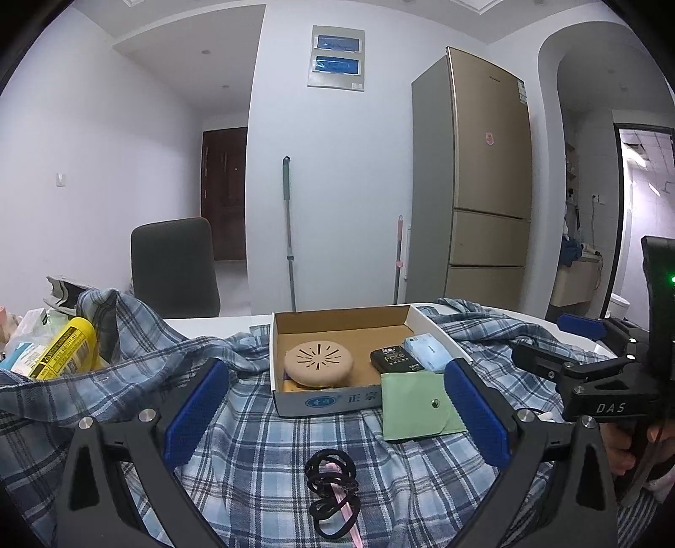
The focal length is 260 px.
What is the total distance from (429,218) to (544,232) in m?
0.79

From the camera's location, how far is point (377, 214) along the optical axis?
4.721 ft

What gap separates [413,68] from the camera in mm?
1162

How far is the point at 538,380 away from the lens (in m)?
0.27

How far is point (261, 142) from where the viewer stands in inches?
47.92

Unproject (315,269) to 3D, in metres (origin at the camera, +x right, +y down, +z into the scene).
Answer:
(-0.123, -0.083, 1.480)

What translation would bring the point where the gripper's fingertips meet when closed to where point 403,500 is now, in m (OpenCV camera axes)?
(0.050, 0.129, 0.011)

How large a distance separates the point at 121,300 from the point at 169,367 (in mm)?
94

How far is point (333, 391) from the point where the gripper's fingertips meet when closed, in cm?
13.3

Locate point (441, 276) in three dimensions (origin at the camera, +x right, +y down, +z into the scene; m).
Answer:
(0.490, -0.036, 1.147)

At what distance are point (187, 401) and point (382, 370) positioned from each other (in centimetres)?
27.6

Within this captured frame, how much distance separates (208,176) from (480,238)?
3926 millimetres

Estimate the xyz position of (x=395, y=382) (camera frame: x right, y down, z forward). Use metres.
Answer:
(0.059, 0.099, 0.243)

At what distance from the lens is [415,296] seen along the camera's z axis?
145.5cm

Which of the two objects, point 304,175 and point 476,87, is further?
point 304,175

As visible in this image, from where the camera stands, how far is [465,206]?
97.9 cm

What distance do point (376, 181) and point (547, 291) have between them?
4.404 feet

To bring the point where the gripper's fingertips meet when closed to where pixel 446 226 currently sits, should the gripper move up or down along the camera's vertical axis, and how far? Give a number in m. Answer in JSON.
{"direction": "up", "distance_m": 0.298}

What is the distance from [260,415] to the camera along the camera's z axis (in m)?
0.24

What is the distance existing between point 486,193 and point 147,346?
1243 mm

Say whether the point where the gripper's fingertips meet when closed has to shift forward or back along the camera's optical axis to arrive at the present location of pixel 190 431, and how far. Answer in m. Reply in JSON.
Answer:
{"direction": "back", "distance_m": 0.062}

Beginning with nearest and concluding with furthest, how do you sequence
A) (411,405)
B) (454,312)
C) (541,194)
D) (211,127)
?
1. (411,405)
2. (454,312)
3. (541,194)
4. (211,127)

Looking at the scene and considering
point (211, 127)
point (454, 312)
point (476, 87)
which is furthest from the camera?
point (211, 127)

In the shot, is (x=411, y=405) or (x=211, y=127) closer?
(x=411, y=405)

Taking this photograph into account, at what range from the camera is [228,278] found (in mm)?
3229

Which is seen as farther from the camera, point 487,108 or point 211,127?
point 211,127

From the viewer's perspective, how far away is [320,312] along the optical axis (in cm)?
41.3
